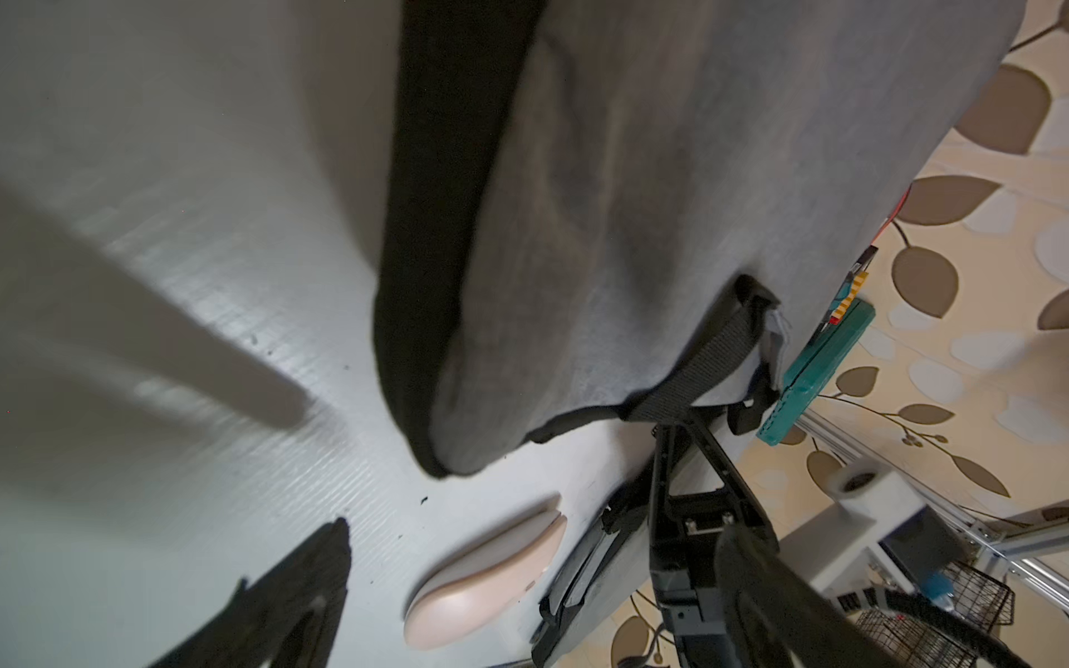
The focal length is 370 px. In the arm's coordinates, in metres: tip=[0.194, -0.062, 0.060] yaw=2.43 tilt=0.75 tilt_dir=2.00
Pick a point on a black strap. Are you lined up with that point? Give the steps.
Black strap: pixel (721, 353)
Going straight down, the gripper lands at: (430, 405)
Offset right in the picture ≈ 0.100 m
Offset up in the picture ≈ -0.005 m, after correcting for the viewing angle (in raw pixels, the point is above the landing spot)
Picture right, in the arm's axes = (cos(yaw), sin(yaw)) = (cos(2.43), sin(2.43)) = (-0.757, 0.653)
Picture up, in the arm's axes = (-sin(yaw), cos(yaw)) = (-0.653, -0.757)
Move = offset right × picture right + offset up × picture up = 0.100 × (-0.757, 0.653) + (-0.005) × (-0.653, -0.757) = (-0.072, 0.069) m
New position = tip + move = (0.194, -0.062) + (-0.072, 0.069) = (0.122, 0.007) m
Distance to move = √((-0.072)² + 0.069²) = 0.100 m
Lined up (within 0.02 m)? 0.100 ≥ 0.02, so no
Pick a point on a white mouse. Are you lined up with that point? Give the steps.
White mouse: pixel (491, 576)
Going straight down, the gripper lands at: (430, 405)
Offset right in the picture ≈ -0.001 m
Offset up in the picture ≈ -0.120 m
Picture right, in the arm's axes = (cos(yaw), sin(yaw)) = (cos(2.43), sin(2.43)) = (-0.757, 0.653)
Picture up, in the arm's axes = (-sin(yaw), cos(yaw)) = (-0.653, -0.757)
Move = offset right × picture right + offset up × picture up = -0.001 × (-0.757, 0.653) + (-0.120) × (-0.653, -0.757) = (0.079, 0.090) m
New position = tip + move = (0.194, -0.062) + (0.079, 0.090) = (0.273, 0.028) m
Distance to move = √(0.079² + 0.090²) = 0.120 m
Lined up (within 0.02 m)? 0.120 ≥ 0.02, so no
